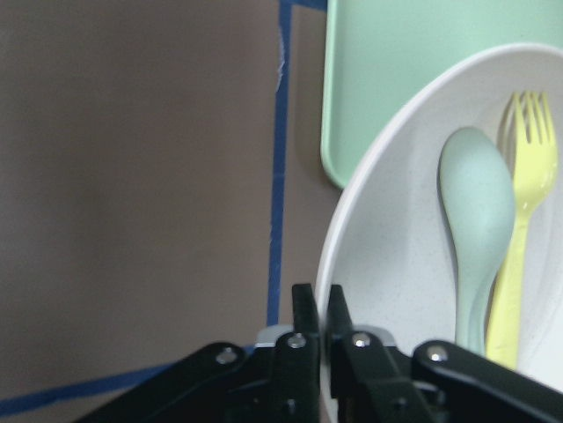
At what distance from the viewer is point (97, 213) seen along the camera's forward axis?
234 millimetres

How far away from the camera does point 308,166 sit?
0.969 ft

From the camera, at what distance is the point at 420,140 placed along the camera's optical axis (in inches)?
6.15

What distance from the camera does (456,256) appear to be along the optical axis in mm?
181

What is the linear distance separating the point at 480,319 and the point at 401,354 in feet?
0.310

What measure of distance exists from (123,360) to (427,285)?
0.187 meters

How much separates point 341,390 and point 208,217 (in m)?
0.168

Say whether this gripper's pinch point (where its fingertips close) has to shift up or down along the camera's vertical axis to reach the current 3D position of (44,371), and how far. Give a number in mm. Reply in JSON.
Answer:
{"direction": "down", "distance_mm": 53}

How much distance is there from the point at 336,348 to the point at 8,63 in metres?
0.210

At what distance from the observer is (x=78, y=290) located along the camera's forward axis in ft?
0.770

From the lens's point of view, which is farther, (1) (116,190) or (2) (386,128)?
(1) (116,190)

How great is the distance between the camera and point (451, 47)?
343 millimetres

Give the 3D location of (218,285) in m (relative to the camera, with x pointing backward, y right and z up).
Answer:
(-0.275, -0.047, -0.050)

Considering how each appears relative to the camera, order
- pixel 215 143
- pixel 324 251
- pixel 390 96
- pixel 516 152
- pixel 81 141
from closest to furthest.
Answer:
pixel 324 251, pixel 516 152, pixel 81 141, pixel 215 143, pixel 390 96

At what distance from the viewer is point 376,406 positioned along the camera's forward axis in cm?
7.9

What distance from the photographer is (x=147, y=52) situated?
236 mm

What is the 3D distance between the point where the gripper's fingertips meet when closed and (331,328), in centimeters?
3.4

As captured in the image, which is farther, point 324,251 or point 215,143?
point 215,143

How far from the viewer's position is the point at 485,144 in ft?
0.558

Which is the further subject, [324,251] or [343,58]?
[343,58]

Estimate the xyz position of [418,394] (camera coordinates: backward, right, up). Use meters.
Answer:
(-0.083, 0.026, -0.037)

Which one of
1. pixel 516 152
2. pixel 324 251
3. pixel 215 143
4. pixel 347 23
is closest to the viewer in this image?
pixel 324 251

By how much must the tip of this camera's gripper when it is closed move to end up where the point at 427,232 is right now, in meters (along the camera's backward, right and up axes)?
(-0.014, 0.047, 0.029)

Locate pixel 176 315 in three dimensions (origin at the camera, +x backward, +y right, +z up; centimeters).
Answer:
(-26.4, -7.2, -6.8)

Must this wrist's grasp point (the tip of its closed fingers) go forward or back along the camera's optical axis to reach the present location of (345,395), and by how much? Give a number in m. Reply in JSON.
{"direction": "back", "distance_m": 0.047}

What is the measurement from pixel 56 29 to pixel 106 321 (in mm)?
163

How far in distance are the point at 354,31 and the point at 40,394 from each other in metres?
0.309
